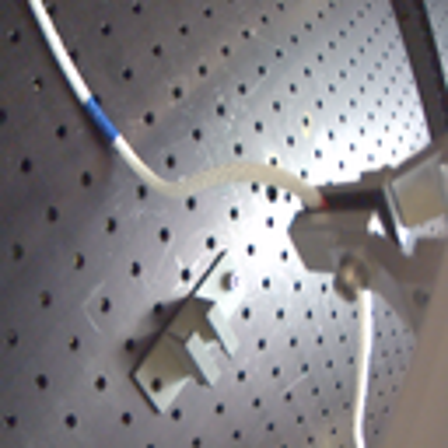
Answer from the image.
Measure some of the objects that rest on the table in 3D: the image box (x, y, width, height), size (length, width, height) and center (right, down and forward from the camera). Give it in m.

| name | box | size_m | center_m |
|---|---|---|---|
| gray metal bracket | [133, 252, 109, 161] | [0.088, 0.031, 0.028] | [-0.014, 0.053, 0.226] |

